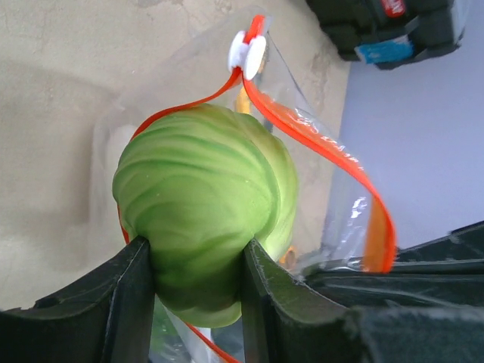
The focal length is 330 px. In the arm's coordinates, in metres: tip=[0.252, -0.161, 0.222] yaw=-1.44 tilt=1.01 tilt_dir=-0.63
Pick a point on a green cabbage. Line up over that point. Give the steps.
Green cabbage: at (203, 197)
Where the gripper would land: (29, 179)
Error right in the image ≈ -0.015 m (as if seen from straight overhead; perspective puts the point's pixel right of the landing spot)
Error up in the image ≈ 0.024 m (as if seen from straight overhead; perspective puts the point's pixel below the landing spot)
Image right, in the arm's axes = (cos(yaw), sin(yaw)) = (cos(-1.44), sin(-1.44)) = (0.130, -0.991)
Image up, in the arm's axes = (-sin(yaw), cos(yaw)) = (0.991, 0.130)
Move = error right × image right + error up × image up = -0.015 × (0.130, -0.991) + 0.024 × (0.991, 0.130) = (0.022, 0.018) m
New position = tip + move = (0.252, -0.161) + (0.022, 0.018) = (0.274, -0.143) m
Distance to move = √(0.022² + 0.018²) = 0.028 m
Lined up already (within 0.02 m)? 0.028 ≥ 0.02, so no
